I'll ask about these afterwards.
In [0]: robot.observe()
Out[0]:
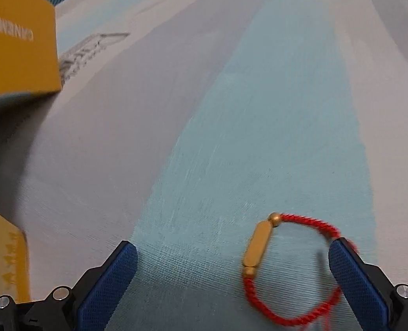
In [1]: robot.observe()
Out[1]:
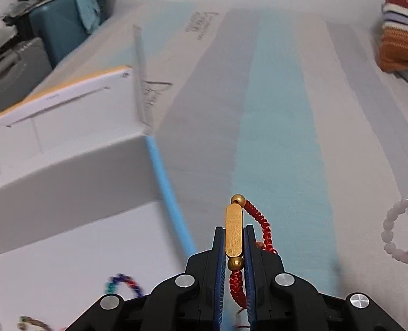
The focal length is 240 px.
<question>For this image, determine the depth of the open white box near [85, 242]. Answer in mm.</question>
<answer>about 291 mm</answer>
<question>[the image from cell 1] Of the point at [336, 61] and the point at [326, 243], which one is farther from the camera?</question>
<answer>the point at [336, 61]</answer>
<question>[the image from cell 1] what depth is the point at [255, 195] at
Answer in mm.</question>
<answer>about 330 mm</answer>
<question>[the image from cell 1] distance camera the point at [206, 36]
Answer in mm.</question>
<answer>about 775 mm</answer>
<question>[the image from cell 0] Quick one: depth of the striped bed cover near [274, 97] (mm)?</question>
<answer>about 209 mm</answer>
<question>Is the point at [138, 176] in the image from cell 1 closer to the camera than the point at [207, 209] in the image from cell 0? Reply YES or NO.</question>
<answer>NO</answer>
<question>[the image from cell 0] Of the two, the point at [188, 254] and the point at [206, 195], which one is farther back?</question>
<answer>the point at [206, 195]</answer>
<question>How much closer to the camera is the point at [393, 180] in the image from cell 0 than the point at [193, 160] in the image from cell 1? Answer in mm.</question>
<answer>236 mm</answer>
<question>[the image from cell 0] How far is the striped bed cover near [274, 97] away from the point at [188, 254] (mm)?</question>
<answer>about 157 mm</answer>
